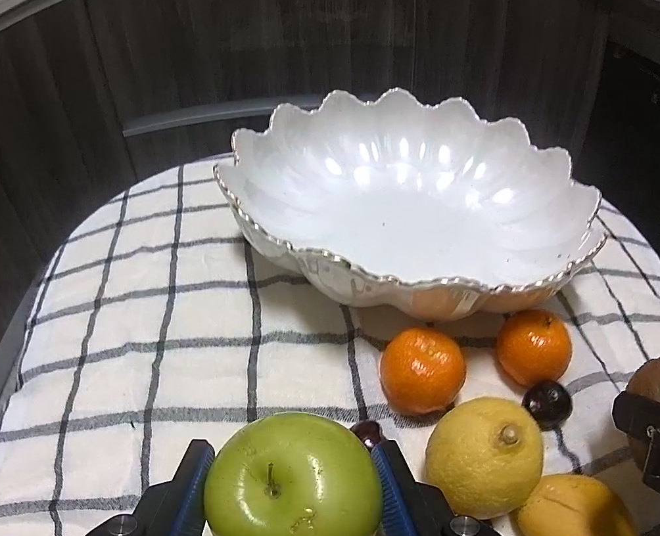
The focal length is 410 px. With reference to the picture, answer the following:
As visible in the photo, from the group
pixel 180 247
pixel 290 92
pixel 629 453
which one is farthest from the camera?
pixel 290 92

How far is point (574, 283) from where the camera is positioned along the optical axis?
28.6cm

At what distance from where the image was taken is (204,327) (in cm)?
25.3

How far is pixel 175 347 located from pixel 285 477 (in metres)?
0.180

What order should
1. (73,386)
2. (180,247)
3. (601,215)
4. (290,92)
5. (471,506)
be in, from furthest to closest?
(290,92) > (601,215) > (180,247) > (73,386) > (471,506)

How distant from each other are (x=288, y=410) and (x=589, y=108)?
0.897 m

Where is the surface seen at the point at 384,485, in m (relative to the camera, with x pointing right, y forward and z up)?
(0.015, 0.089, -0.053)

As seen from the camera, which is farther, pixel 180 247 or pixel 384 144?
pixel 384 144

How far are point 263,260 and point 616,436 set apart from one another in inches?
10.88

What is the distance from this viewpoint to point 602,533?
119 mm

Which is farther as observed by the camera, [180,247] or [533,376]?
[180,247]

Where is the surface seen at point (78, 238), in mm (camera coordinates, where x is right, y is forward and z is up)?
(-243, 342, 40)

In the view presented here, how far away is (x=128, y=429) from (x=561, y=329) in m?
0.259

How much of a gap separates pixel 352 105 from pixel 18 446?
1.325 feet

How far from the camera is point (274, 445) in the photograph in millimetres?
89

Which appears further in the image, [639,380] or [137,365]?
[137,365]

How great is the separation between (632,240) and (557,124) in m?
0.567

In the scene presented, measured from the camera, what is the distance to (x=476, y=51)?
2.236 ft

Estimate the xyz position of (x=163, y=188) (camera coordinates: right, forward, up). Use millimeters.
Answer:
(-172, 398, 90)

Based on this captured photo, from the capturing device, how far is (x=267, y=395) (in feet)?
0.707

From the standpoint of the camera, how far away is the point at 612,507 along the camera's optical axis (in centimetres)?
12.9

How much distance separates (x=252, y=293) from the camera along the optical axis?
277 millimetres

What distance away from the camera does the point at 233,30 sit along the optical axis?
2.114 ft
